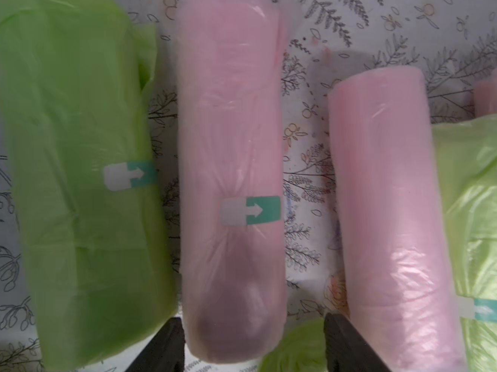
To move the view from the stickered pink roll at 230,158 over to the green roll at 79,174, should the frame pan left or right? left
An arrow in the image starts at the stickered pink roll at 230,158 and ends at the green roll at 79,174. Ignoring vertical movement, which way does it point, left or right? left
